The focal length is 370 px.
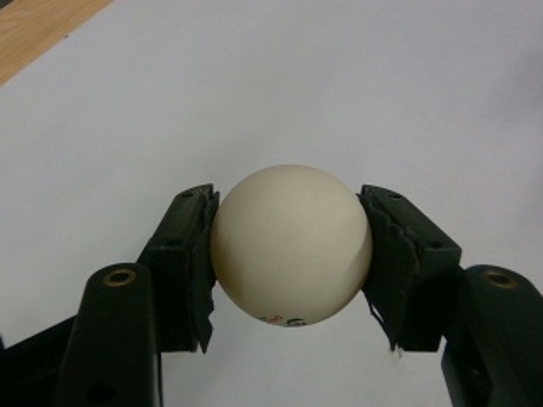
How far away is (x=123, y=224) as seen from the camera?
0.23m

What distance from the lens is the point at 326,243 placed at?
0.250 feet

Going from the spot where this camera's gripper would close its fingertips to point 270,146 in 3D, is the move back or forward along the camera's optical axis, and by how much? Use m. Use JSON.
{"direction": "forward", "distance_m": 0.149}

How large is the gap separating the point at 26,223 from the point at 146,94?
4.87 inches

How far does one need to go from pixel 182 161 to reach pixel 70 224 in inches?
3.28

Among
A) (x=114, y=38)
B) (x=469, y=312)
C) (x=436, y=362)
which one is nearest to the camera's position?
(x=469, y=312)

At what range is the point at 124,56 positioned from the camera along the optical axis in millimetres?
287

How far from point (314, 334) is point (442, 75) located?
224 mm

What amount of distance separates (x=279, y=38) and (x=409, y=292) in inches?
10.91

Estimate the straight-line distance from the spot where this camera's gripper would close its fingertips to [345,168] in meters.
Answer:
0.16

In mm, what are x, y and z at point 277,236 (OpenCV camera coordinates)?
(1, 7, 75)

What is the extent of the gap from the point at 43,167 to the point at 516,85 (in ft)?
1.18

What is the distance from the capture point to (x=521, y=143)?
0.28 metres

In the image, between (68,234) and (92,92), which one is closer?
(68,234)

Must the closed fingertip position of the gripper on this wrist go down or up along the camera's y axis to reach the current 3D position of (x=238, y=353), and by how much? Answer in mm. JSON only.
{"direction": "down", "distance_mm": 78}

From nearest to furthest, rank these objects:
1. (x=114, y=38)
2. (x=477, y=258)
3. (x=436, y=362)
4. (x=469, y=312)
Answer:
(x=469, y=312)
(x=436, y=362)
(x=477, y=258)
(x=114, y=38)

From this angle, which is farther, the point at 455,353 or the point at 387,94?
the point at 387,94

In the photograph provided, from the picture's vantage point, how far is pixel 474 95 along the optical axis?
29.1cm

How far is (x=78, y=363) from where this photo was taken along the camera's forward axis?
0.05 meters

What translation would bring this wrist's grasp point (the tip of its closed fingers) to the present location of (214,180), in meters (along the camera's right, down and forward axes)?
(-0.043, -0.023, 0.135)

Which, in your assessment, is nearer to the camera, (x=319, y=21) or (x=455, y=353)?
(x=455, y=353)

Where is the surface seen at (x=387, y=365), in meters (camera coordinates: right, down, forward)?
(0.066, 0.092, 0.212)

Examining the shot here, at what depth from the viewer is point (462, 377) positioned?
0.216 ft

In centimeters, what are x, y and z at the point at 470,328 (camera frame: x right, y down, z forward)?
(3.3, 2.1, 6.3)

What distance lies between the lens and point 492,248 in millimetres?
243

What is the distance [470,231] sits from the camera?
9.71 inches
